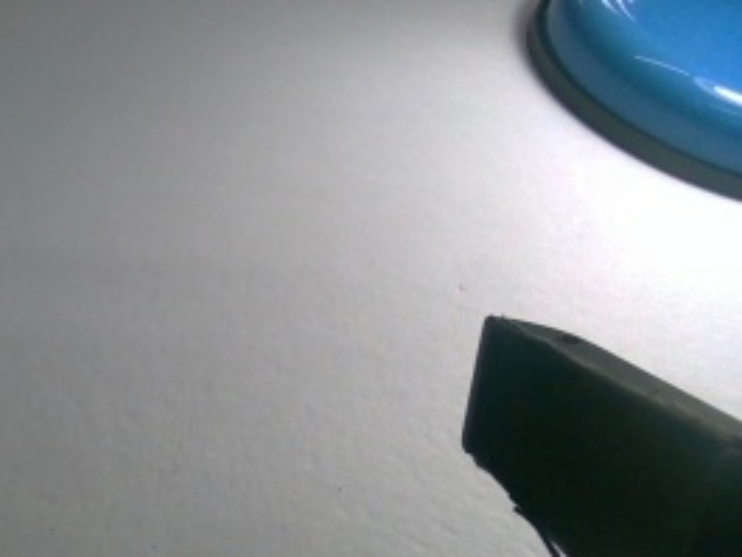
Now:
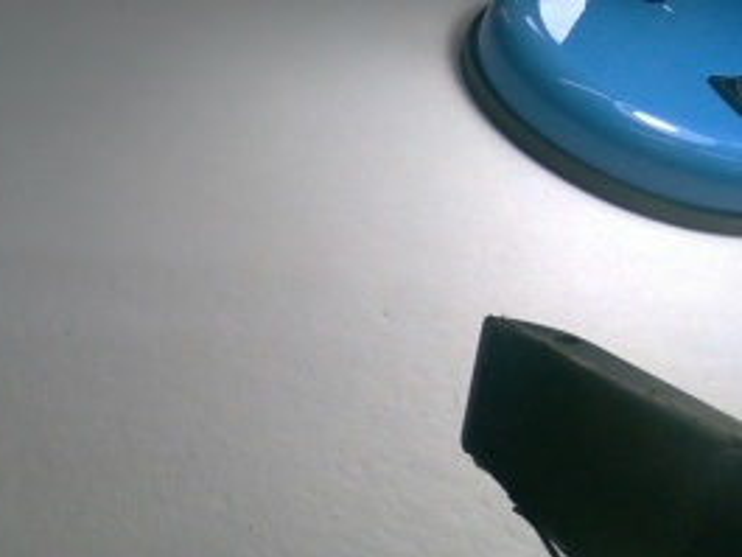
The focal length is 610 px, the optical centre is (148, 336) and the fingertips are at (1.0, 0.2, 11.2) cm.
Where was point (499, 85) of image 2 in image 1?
[570, 64]
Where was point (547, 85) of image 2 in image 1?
[622, 62]
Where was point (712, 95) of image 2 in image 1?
out of view
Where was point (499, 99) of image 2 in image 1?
[570, 78]
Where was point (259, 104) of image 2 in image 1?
[325, 86]
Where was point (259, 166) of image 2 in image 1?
[328, 145]
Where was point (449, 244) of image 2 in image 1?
[523, 222]
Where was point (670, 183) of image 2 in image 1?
out of view
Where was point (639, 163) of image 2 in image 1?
[719, 140]
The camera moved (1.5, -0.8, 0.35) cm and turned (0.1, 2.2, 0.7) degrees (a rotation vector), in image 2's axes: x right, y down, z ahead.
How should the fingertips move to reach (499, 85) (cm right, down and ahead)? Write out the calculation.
In image 1: (570, 64)
Lens distortion: small
Without the rotation = (570, 64) rotated by (-0.1, -2.2, -0.7) degrees = (533, 67)
Parallax in x = 533 - 499 = 34 px
Pixels from centre = 533 - 148 = 385 px
Depth = (focal length × move right - pixels from centre × move ahead) / parallax = (610 × 1.5 - 385 × 0.35) / 34 = (915 - 134.75) / 34 = 780.25 / 34 = 22.9 cm
Right of the camera = (x - centre x) × depth / focal length = (499 - 148) × 22.9 / 610 = 13.2 cm
Down from the camera = (y - centre y) × depth / focal length = (85 - 336) × 22.9 / 610 = -9.4 cm
Offset = (right, down, depth) - fingertips = (13.2, -9.4, 22.9) - (1.0, 0.2, 11.2) = (12.2, -9.6, 11.7) cm
Between the fingers? no
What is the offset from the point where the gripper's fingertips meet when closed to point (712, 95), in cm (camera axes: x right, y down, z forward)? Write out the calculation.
In image 1: out of view, so can't triangulate
Depth ≈ 20.3 cm
Right of the camera ≈ 18.9 cm
Down from the camera ≈ -8.1 cm
Offset = (right, down, depth) - fingertips = (18.9, -8.1, 20.3) - (1.0, 0.2, 11.2) = (17.9, -8.3, 9.1) cm
Between the fingers? no
